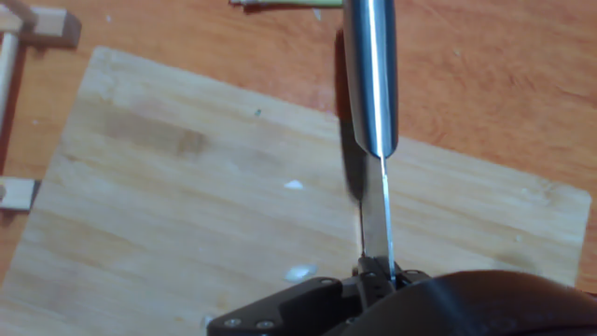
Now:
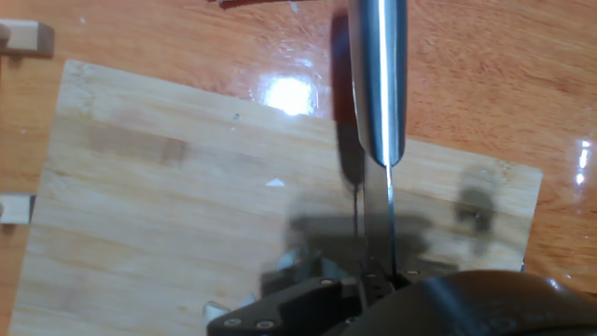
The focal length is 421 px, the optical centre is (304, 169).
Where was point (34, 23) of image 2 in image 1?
[63, 12]
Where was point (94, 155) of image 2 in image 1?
[106, 144]
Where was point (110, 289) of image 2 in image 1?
[104, 290]
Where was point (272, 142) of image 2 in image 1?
[292, 141]
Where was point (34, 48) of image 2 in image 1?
[60, 34]
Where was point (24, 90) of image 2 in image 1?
[45, 79]
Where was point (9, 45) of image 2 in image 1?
[36, 31]
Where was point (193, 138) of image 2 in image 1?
[210, 133]
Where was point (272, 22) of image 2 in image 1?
[299, 27]
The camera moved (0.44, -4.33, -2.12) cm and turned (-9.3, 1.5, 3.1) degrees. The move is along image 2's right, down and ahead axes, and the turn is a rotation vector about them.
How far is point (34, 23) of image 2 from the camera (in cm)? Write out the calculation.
Same point in image 1: (63, 12)
Lens distortion: small
Without the rotation = (63, 12) rotated by (9.3, -1.5, -3.1) degrees = (18, -60)
Disparity in y = -60 − 23 = -83 px
Pixels from centre = -60 − 169 = -229 px
Depth = (focal length × move down − pixels from centre × move ahead) ÷ disparity = (421 × (-4.33) − (-229) × (-2.12)) ÷ (-83) = (-1822.93 − 485.48) ÷ (-83) = -2308.41 ÷ (-83) = 27.8 cm
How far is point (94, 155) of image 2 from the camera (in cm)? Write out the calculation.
Same point in image 1: (106, 144)
Lens distortion: small
Without the rotation = (106, 144) rotated by (9.3, -1.5, -3.1) degrees = (85, 85)
Disparity in y = 85 − 155 = -70 px
Pixels from centre = 85 − 169 = -84 px
Depth = (focal length × move down − pixels from centre × move ahead) ÷ disparity = (421 × (-4.33) − (-84) × (-2.12)) ÷ (-70) = (-1822.93 − 178.08) ÷ (-70) = -2001.01 ÷ (-70) = 28.6 cm
